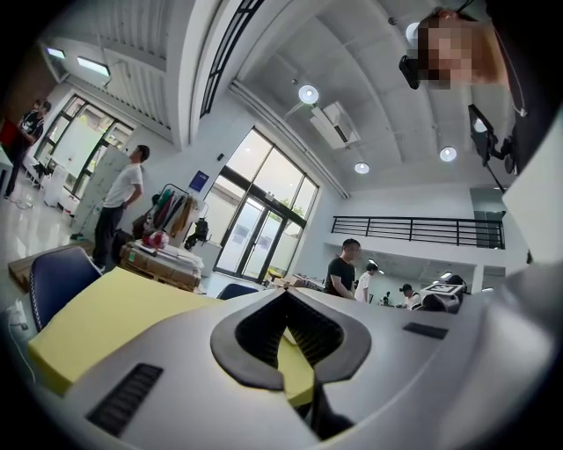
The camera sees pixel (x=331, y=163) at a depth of 17.4 ft.
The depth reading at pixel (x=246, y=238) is 12.6 ft.
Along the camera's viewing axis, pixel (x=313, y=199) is 17.7 ft out.
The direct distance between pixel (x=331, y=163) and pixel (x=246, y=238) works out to 15.1 ft.
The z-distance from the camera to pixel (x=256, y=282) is 13.1 ft.
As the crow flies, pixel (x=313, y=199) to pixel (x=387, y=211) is 9.5 ft.
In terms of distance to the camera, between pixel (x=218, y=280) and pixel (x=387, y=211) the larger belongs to pixel (x=387, y=211).
